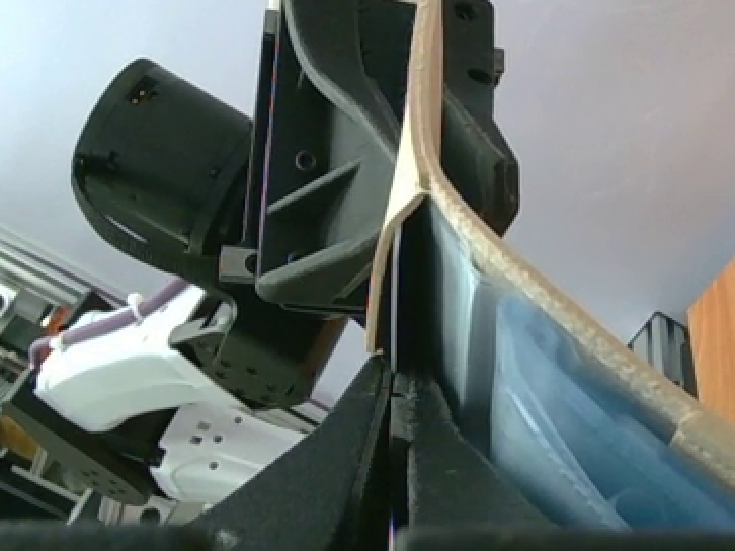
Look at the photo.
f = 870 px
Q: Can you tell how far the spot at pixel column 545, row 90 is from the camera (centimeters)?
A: 70.6
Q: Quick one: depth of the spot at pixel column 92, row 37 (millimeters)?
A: 779
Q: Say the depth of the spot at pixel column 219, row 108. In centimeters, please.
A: 33.6
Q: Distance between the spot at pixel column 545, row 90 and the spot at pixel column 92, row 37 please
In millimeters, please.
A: 398
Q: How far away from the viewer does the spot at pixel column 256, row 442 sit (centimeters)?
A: 57.2
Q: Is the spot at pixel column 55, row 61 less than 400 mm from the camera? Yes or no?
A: No
